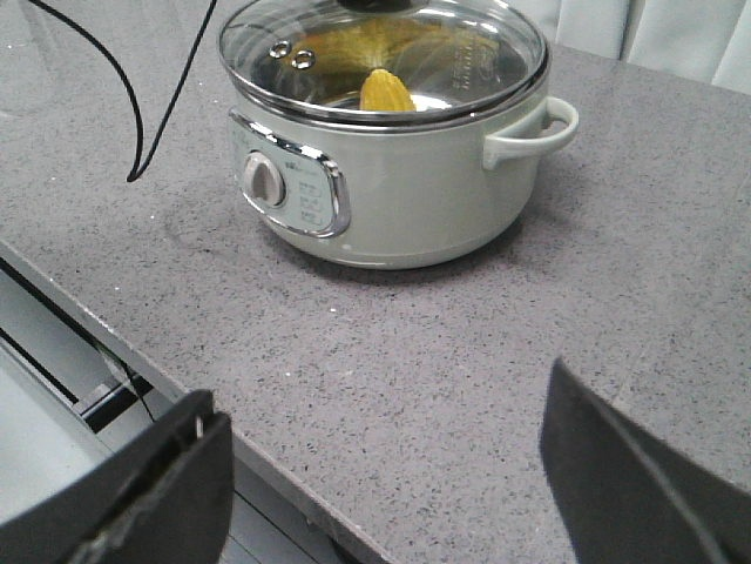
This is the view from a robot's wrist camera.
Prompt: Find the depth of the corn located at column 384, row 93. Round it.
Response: The camera is 48 centimeters from the corn located at column 384, row 93.

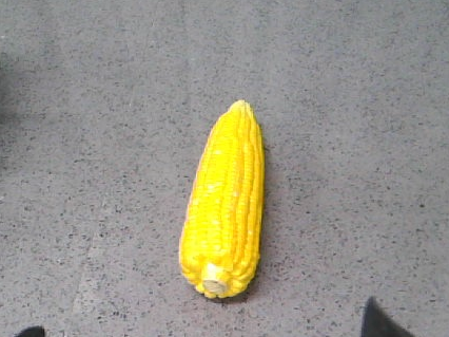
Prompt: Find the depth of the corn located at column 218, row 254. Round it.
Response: The camera is 30 centimeters from the corn located at column 218, row 254.

